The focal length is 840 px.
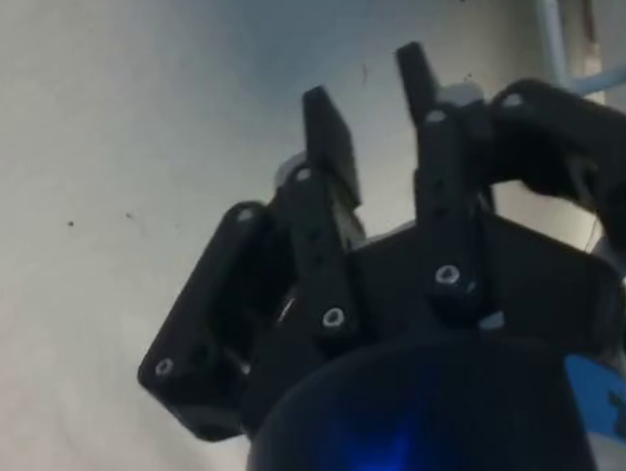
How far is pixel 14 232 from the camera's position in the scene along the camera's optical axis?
452 mm

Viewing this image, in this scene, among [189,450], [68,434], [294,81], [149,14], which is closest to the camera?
[149,14]

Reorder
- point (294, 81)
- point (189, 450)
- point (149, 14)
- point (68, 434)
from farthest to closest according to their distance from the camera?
point (189, 450)
point (68, 434)
point (294, 81)
point (149, 14)

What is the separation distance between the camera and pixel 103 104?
444 millimetres

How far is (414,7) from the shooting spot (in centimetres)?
50.6

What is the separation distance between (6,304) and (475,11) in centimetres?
32.9

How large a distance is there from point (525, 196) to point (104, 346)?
1.001ft

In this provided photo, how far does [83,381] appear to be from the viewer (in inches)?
20.26

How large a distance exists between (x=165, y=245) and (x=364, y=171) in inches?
5.37

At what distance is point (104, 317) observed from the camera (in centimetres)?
50.2

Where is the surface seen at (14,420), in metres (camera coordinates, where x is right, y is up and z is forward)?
(-0.180, -0.111, 0.503)

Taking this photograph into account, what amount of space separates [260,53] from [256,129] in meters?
0.045

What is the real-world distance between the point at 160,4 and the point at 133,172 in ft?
0.308

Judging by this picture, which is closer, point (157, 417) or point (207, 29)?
point (207, 29)

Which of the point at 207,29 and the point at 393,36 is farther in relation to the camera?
the point at 393,36

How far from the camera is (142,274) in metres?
0.501

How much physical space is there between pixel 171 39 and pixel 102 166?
7.9cm

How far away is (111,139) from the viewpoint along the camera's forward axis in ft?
1.492

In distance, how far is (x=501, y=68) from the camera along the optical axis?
551mm

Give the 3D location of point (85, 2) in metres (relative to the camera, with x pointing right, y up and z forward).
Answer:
(-0.114, 0.117, 0.416)

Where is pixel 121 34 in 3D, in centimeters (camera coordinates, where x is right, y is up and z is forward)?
(-9.9, 10.4, 43.2)

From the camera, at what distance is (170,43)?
0.446m

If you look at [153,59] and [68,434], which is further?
[68,434]
